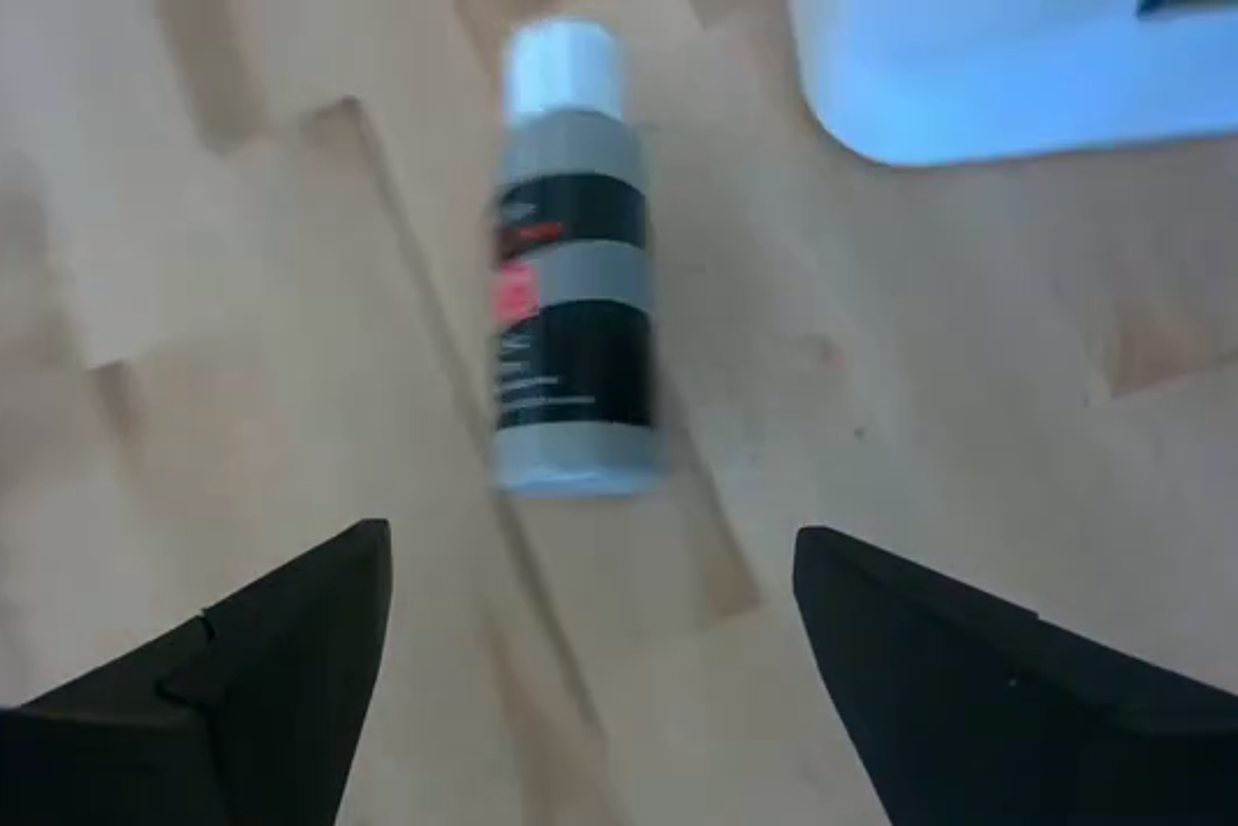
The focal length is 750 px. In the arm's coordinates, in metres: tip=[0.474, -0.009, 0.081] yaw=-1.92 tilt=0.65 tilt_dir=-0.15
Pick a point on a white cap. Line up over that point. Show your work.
White cap: at (563, 72)
Going straight down, the gripper lands at: (613, 585)
Gap right in the picture ≈ -0.005 m
Gap up in the picture ≈ 0.104 m
Picture right, in the arm's axes = (cos(yaw), sin(yaw)) = (cos(-1.92), sin(-1.92)) = (-0.342, -0.940)
Picture up, in the arm's axes = (-sin(yaw), cos(yaw)) = (0.940, -0.342)
Move = gap right · picture right + gap up · picture up = -0.005 · (-0.342, -0.940) + 0.104 · (0.940, -0.342) = (0.099, -0.031) m
Goal = tip + move = (0.474, -0.009) + (0.099, -0.031) = (0.573, -0.040) m
Length of the move = √(0.099² + (-0.031)²) = 0.104 m
Lined up before moving (within 0.02 m)? 0.104 ≥ 0.02, so no
